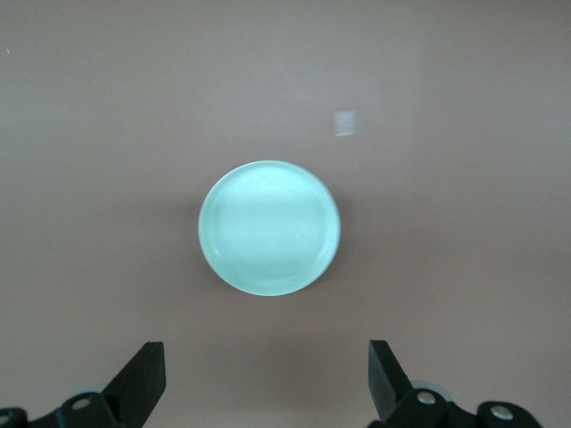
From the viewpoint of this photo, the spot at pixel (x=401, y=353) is 51.3cm away.
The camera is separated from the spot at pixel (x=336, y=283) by 49.0cm.
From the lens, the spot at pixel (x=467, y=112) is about 44.5cm away.
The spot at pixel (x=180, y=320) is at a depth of 49.8cm.
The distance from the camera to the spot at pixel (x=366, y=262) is 48.5cm.
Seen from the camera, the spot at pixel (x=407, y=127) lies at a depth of 44.8cm.
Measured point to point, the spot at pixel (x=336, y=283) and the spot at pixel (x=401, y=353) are 15.0cm apart.
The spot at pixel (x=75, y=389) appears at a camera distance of 51.7cm.
